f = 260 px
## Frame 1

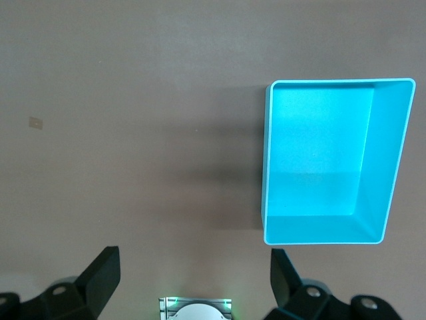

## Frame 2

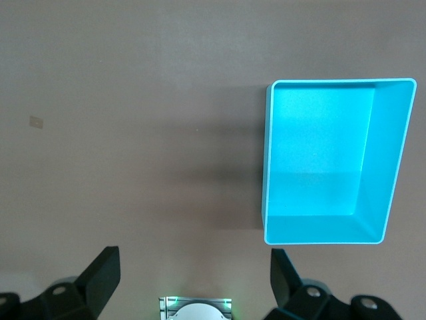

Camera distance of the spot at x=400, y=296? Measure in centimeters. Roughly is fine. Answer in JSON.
{"value_cm": 68}
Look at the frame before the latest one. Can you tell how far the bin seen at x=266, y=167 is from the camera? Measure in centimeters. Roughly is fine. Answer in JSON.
{"value_cm": 49}
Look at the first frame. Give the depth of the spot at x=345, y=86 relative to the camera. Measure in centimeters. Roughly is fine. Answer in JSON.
{"value_cm": 52}
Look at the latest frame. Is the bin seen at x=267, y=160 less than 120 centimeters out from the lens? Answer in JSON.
{"value": true}
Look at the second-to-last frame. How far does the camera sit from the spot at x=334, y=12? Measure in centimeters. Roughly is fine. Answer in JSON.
{"value_cm": 48}
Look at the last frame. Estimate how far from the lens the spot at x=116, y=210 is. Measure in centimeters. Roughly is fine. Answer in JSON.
{"value_cm": 62}
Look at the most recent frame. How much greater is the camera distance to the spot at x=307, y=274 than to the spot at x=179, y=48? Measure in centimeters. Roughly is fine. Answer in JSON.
{"value_cm": 16}
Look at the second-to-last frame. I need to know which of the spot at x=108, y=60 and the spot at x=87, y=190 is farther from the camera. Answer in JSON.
{"value": "spot at x=87, y=190"}
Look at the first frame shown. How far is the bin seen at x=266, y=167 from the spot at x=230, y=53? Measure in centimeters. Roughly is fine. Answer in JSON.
{"value_cm": 23}
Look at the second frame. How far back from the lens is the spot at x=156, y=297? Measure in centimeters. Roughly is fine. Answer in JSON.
{"value_cm": 70}
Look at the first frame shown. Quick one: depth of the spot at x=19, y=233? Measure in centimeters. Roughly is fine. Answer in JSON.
{"value_cm": 65}
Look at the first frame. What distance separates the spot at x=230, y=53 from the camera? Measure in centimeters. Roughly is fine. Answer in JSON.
{"value_cm": 51}
